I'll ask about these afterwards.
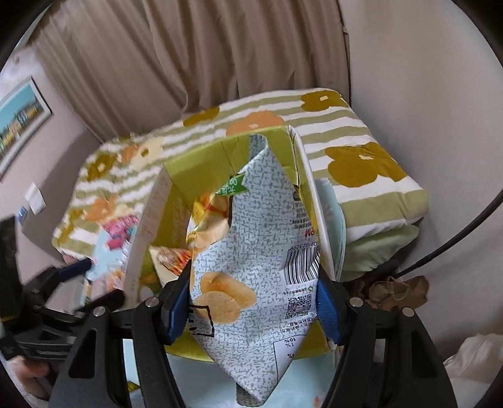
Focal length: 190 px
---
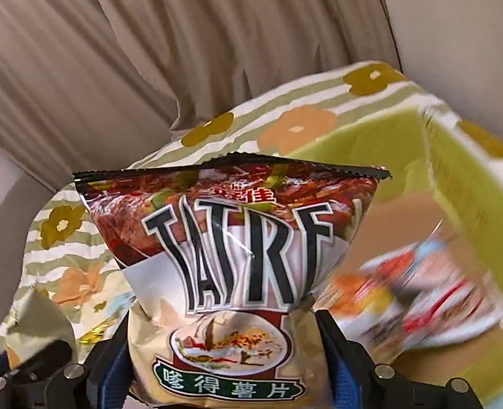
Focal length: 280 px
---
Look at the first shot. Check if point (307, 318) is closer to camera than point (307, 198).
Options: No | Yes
Yes
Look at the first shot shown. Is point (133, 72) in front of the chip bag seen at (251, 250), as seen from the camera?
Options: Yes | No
No
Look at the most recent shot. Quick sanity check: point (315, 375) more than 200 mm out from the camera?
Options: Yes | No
No
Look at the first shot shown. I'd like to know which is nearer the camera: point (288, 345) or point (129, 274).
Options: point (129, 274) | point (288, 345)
point (288, 345)
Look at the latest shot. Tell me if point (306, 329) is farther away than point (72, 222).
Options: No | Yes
No
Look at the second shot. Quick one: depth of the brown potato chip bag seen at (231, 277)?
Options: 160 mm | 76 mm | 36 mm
76 mm
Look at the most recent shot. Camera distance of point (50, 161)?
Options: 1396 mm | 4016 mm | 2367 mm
1396 mm
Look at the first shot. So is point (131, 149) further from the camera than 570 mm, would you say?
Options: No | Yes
Yes
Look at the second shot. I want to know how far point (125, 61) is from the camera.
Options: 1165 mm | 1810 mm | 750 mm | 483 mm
1165 mm
